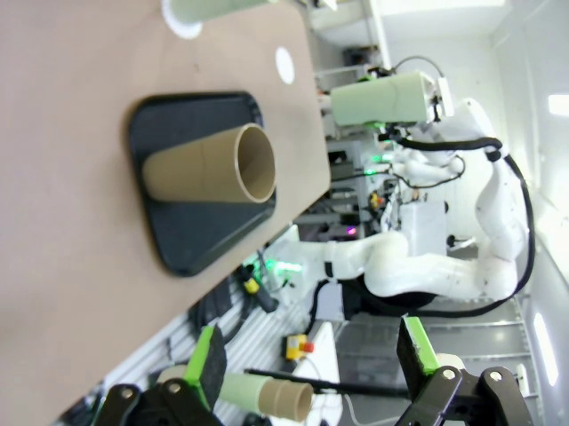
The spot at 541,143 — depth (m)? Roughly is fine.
~3.15 m.
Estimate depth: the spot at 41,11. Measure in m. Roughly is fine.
~0.23 m.
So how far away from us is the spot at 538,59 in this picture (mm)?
~2769 mm.
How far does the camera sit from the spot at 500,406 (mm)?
~69 mm.
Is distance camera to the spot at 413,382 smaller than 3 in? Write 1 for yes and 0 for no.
0
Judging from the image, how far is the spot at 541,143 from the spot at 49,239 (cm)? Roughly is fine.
~468 cm.
